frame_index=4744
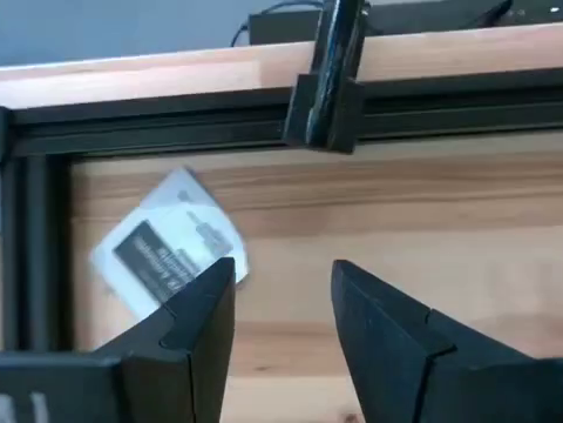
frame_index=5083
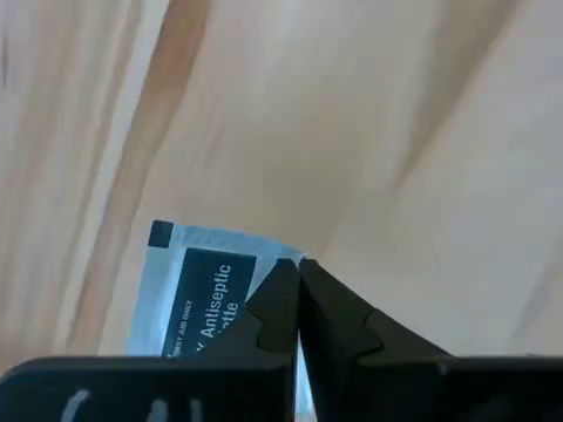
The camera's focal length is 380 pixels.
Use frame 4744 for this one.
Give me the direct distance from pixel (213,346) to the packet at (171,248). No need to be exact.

3 inches

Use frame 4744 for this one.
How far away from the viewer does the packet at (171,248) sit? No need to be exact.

6 inches

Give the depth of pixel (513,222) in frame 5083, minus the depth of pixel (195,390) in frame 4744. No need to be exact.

4 inches

